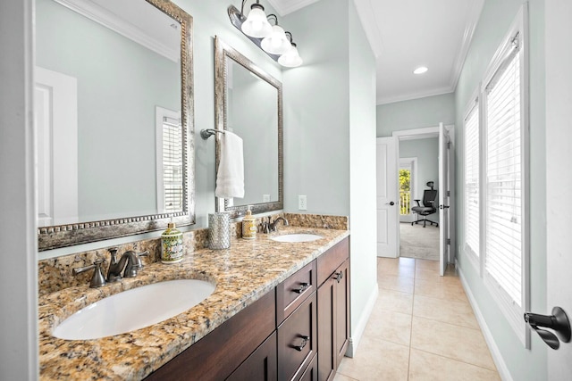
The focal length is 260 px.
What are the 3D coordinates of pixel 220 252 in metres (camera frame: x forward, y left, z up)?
(1.26, 0.32, -0.31)

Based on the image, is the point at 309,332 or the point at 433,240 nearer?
the point at 309,332

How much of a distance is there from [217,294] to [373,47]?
115 inches

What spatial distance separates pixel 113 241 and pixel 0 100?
84 centimetres

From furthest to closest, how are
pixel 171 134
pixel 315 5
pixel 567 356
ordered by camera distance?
pixel 315 5, pixel 171 134, pixel 567 356

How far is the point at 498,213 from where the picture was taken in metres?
1.74

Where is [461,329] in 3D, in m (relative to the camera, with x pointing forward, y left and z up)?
(2.15, -1.48, -1.17)

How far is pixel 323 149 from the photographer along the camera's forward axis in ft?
6.48

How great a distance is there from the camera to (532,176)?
117cm

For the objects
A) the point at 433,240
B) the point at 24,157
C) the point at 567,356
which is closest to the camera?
the point at 24,157

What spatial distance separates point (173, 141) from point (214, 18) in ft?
2.65

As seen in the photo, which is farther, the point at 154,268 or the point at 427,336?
the point at 427,336

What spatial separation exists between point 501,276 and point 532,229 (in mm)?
663

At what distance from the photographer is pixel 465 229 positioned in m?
3.00

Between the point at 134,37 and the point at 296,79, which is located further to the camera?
the point at 296,79

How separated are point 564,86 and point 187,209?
1335 mm

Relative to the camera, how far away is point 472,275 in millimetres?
2547

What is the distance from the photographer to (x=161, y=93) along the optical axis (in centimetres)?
117

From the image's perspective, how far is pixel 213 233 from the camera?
132 cm

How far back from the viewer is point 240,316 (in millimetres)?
755

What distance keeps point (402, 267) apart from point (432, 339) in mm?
1846

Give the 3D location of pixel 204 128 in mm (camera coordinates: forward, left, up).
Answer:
(1406, 450, 339)

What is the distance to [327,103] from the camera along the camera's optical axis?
1958mm
